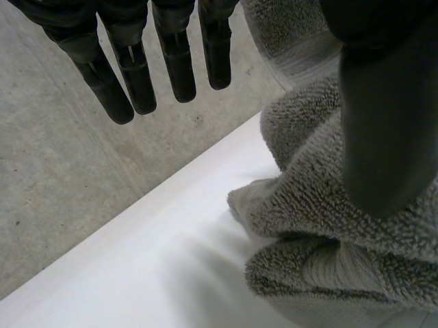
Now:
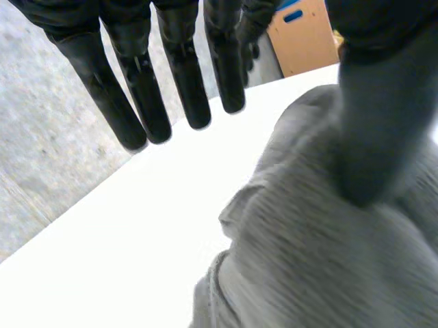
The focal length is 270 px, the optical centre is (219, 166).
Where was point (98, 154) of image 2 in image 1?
[196, 123]
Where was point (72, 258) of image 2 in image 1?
[167, 235]
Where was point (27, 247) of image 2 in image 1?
[120, 217]
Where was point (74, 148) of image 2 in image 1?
[171, 114]
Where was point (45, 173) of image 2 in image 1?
[141, 138]
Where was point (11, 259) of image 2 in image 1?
[104, 228]
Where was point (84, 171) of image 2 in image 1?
[180, 141]
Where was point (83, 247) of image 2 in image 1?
[181, 223]
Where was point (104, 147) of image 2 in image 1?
[202, 115]
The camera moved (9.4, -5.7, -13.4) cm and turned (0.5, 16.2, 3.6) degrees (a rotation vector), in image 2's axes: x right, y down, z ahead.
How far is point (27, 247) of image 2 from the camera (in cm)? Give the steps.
In image 1: (120, 217)
Lens distortion: small
Without the rotation = (120, 217) rotated by (-0.5, -16.2, -3.6) degrees = (25, 238)
Shift in y = 238 - 247 = -9 px, too small to triangulate
Depth ≈ 60.4 cm
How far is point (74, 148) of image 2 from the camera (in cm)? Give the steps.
In image 1: (171, 114)
Lens distortion: small
Without the rotation = (171, 114) rotated by (-0.5, -16.2, -3.6) degrees = (82, 117)
Shift in y = 117 - 148 = -31 px
Pixels from centre = 117 - 166 = -49 px
Depth = (focal length × move down - pixels from centre × move ahead) / shift = (270 × (-5.7) - (-49) × (-13.4)) / (-31) = (-1539 - 656.6) / (-31) = -2195.6 / (-31) = 70.8 cm
